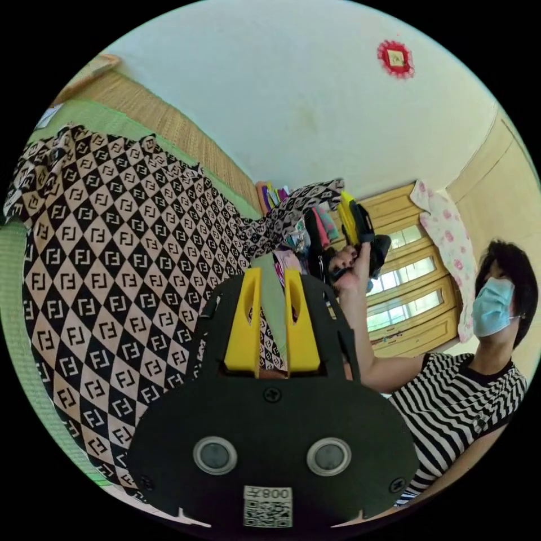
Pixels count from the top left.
**How far off is the spot at pixel [149, 187] from whoever took this picture?**
23.4 centimetres.

**How far away does the spot at pixel [343, 146] sit from the point where this was shot?**
75.8 centimetres.

**For my depth test, please say which of the spot at pixel [196, 386] and the spot at pixel [166, 334] is the farther object.**
The spot at pixel [166, 334].

**Of the spot at pixel [156, 198] and the spot at pixel [378, 176], which one is farther from the camera?**
The spot at pixel [378, 176].

**Guess how far the spot at pixel [147, 189] is from the lens.**
23.0 centimetres.

**I want to know how far the spot at pixel [149, 187] is from the spot at pixel [166, 334].**
28.6 centimetres.

**How far is the spot at pixel [156, 198] away from the spot at pixel [378, 176]?**
170.1 centimetres.

**Distance from the spot at pixel [147, 189] to the spot at pixel [196, 386]?**
36.1 centimetres.

